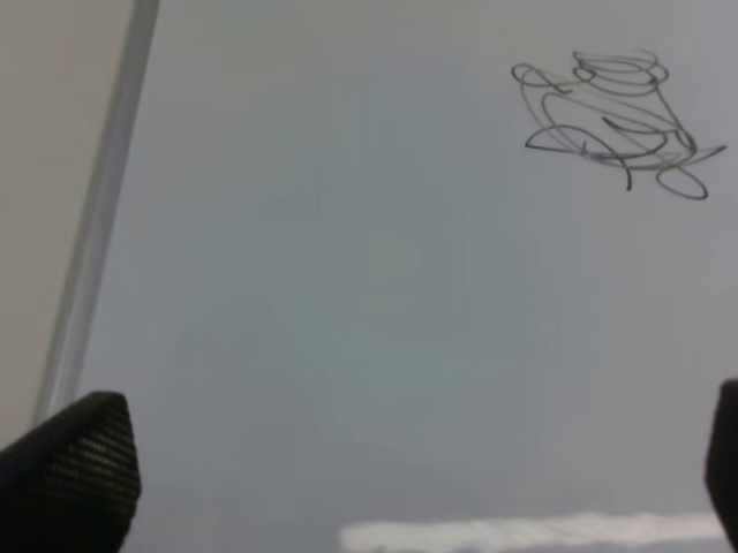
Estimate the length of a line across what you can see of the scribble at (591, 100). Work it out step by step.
True size: about 14.3 cm
Edge pixels: (513, 67), (715, 154)
Size in pixels = sqrt((715 - 513)^2 + (154 - 67)^2) = 220 px
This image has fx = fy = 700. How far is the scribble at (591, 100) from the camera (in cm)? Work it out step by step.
Depth = focal length * true size / size in pixels = 700 * 14.3 / 220 = 45.5 cm
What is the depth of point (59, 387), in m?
0.36
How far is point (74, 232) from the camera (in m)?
0.42
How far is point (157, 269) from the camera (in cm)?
40.7
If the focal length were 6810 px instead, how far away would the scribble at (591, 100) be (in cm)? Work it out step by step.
Depth = focal length * true size / size in pixels = 6810 * 14.3 / 220 = 442.6 cm
